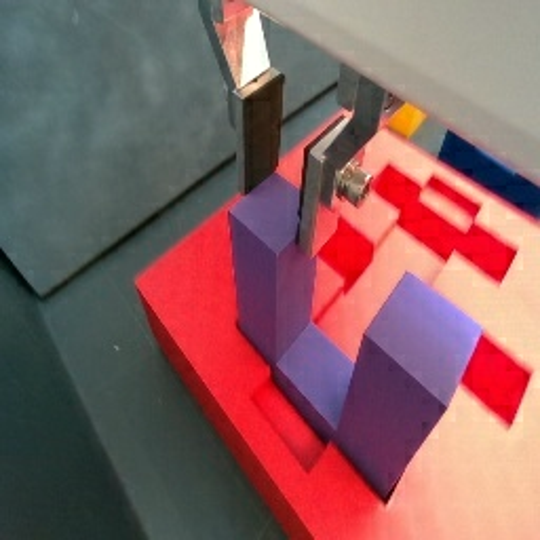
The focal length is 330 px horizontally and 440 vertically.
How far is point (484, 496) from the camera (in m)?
0.150
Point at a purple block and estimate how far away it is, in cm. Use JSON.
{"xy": [275, 279], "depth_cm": 14.4}
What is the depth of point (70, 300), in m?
0.271
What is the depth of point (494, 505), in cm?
14.8
